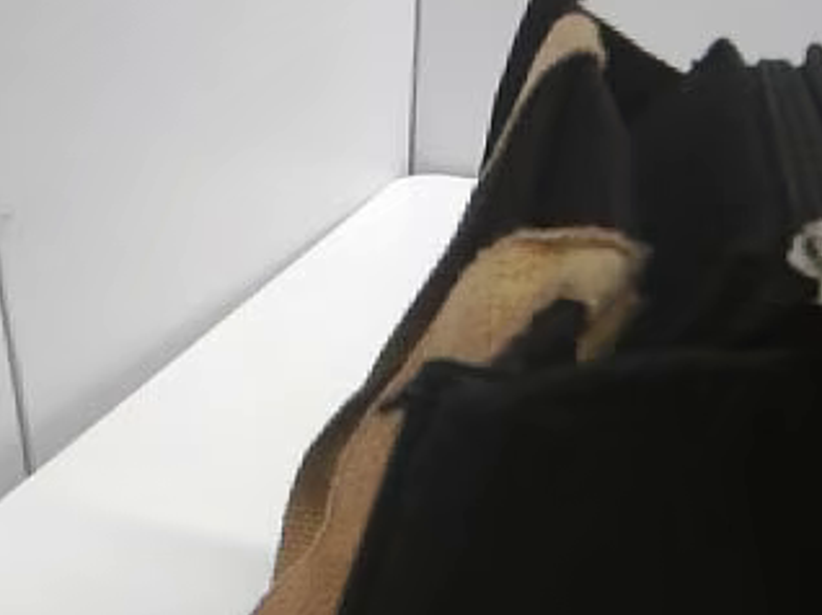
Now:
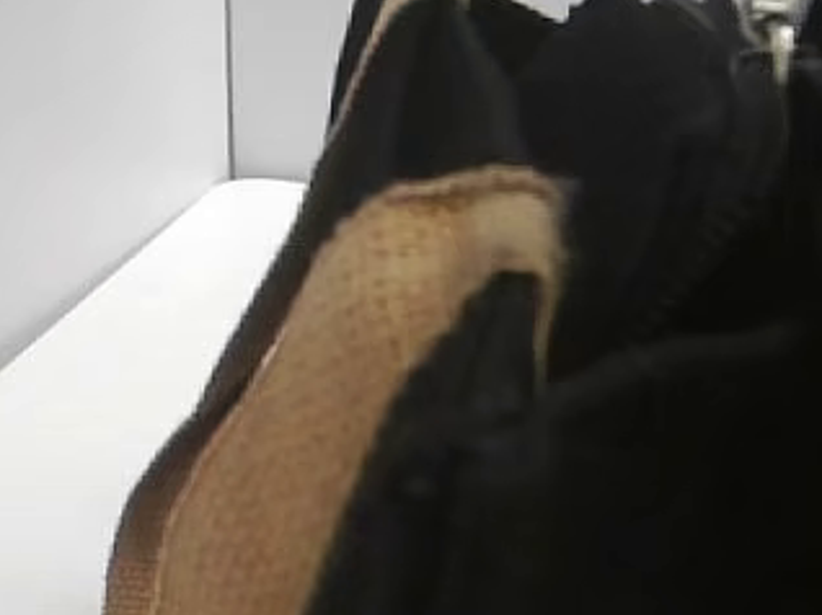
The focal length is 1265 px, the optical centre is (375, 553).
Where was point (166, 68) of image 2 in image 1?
[356, 72]
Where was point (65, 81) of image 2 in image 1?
[267, 84]
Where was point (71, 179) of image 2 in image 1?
[266, 173]
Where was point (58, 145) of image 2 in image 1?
[256, 142]
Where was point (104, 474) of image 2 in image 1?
[281, 434]
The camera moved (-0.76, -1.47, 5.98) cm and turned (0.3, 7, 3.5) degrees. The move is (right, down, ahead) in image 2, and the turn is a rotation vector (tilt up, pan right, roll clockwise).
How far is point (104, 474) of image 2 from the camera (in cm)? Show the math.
In image 1: (281, 434)
Lens distortion: small
With the camera's turn undone = (281, 434) rotated by (-0.3, -7, -3.5) degrees = (116, 450)
Parallax in y = 450 - 474 = -24 px
Pixels from centre = 450 - 553 = -103 px
Depth = (focal length * move down - pixels from centre * move ahead) / parallax = (1265 * (-1.47) - (-103) * 5.98) / (-24) = (-1859.55 - (-615.94)) / (-24) = -1243.61 / (-24) = 51.8 cm
